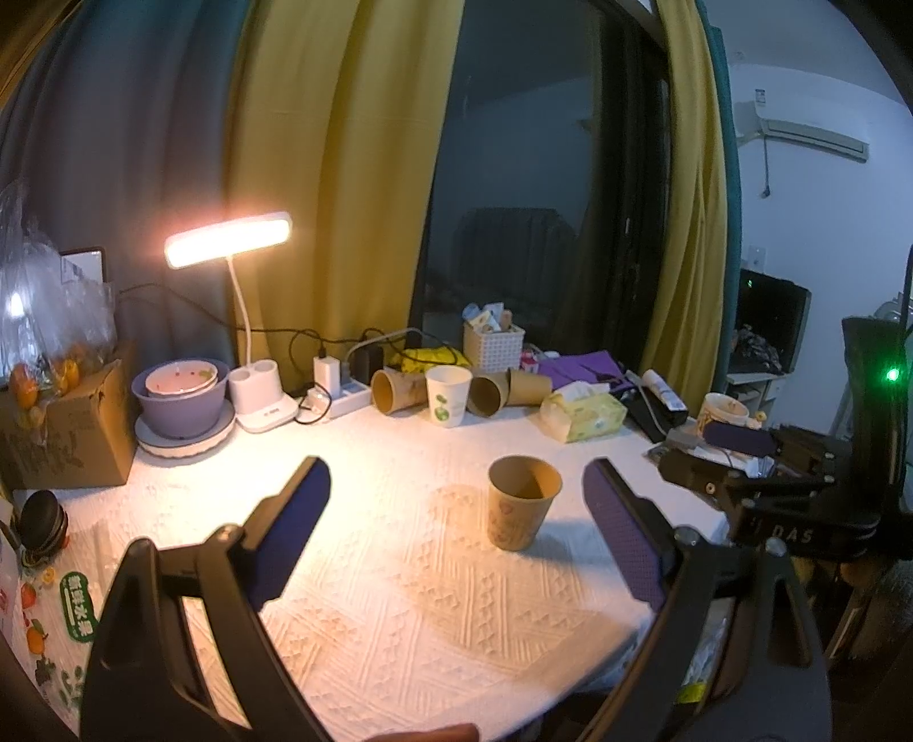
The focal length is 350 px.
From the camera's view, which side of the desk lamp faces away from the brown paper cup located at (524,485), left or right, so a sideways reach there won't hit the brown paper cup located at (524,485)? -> Left
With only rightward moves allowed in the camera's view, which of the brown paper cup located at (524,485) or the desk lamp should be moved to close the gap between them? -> The desk lamp
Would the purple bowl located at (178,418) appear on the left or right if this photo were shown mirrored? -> Right
